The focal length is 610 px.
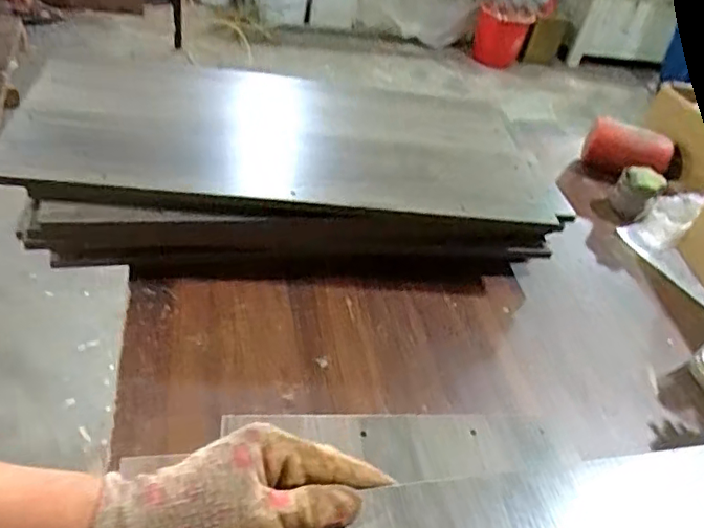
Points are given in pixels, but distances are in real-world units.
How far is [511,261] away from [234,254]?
0.337m

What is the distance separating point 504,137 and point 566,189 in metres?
0.194

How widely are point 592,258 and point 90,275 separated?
4.530 feet

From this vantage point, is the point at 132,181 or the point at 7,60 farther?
the point at 7,60

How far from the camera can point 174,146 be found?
2.232 feet

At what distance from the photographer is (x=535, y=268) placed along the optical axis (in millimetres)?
762

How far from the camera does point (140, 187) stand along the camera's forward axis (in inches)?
24.30

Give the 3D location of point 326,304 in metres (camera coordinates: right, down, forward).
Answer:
(-0.027, 0.043, 0.656)

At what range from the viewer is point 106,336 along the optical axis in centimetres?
157.0

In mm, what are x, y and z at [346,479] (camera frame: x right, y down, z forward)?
(-3, 123, 351)

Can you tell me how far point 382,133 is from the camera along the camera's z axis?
2.483ft

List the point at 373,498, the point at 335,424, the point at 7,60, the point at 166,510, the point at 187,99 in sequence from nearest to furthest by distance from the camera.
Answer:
the point at 166,510 → the point at 373,498 → the point at 335,424 → the point at 187,99 → the point at 7,60

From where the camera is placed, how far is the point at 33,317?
65.05 inches

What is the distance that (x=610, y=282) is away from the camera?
0.771 meters

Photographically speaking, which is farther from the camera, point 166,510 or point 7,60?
point 7,60

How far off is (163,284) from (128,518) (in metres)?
0.364

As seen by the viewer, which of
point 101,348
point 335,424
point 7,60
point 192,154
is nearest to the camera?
point 335,424

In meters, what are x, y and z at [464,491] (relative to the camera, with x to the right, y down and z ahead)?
(0.068, 0.137, 0.368)

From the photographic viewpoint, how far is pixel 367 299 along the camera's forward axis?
670 millimetres

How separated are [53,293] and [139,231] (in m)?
1.194

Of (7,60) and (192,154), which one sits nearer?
(192,154)

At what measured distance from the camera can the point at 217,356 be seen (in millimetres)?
593

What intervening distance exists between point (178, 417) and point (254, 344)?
107 millimetres
